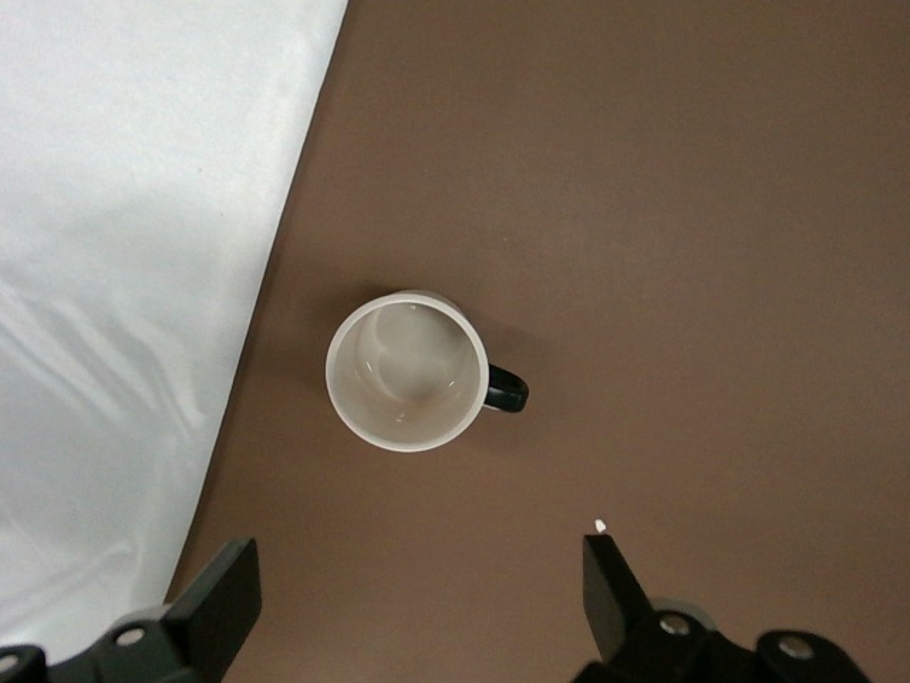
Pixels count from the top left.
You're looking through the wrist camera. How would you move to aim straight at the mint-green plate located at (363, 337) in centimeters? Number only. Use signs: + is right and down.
mint-green plate not visible
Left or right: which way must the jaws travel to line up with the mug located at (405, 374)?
left
